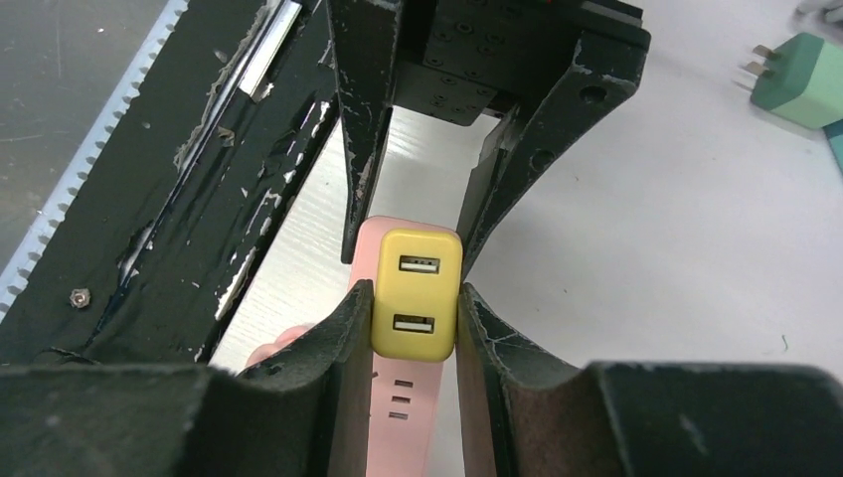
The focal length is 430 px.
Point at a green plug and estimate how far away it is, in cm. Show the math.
Position in the image: (797, 91)
Edge pixels: (794, 37), (794, 121)
Span in the image = 121 - 37 = 84 px
Physical span ~ 5.1 cm
Distance = focal length * physical span / span in the image = 430 * 5.1 / 84 = 26.1 cm
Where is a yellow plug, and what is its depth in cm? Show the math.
Position in the image: (420, 262)
Edge pixels: (410, 360), (423, 230)
Span in the image = sqrt((423 - 410)**2 + (360 - 230)**2) = 131 px
Physical span ~ 3.9 cm
Distance = focal length * physical span / span in the image = 430 * 3.9 / 131 = 12.8 cm
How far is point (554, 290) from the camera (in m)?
0.259
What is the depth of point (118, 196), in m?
0.255
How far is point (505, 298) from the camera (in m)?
0.257
